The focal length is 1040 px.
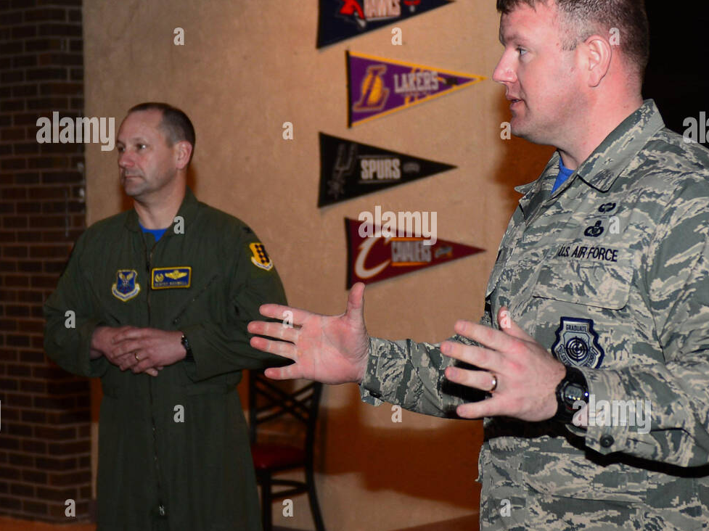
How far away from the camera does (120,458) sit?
342cm

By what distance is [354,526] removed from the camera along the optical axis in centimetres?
495

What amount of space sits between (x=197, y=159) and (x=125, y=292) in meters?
2.15

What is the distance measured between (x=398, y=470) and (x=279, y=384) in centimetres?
77

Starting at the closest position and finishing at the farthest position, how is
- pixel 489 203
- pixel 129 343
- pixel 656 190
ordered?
1. pixel 656 190
2. pixel 129 343
3. pixel 489 203

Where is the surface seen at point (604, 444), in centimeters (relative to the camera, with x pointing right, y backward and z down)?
(38, -157, 27)

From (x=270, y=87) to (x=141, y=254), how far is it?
6.37 ft

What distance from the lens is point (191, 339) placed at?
332 cm

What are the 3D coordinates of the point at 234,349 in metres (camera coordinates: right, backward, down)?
(-0.39, -3.36, 0.27)

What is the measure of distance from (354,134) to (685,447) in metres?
3.51

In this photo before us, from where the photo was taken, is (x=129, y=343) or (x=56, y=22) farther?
(x=56, y=22)

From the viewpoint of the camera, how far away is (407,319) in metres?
4.76

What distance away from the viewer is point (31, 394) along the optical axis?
230 inches

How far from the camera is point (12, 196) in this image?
5.94 meters

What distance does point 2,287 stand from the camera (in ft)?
19.6

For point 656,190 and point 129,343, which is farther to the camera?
point 129,343

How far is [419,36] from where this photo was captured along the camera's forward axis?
184 inches

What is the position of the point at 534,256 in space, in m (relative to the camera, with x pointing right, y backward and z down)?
(0.34, -1.98, -0.02)

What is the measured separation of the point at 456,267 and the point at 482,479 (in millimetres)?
2610

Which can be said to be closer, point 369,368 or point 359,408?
point 369,368

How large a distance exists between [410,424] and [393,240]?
849 millimetres

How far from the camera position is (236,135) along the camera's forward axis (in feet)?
17.6

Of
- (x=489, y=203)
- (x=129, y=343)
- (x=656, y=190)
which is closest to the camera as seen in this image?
(x=656, y=190)
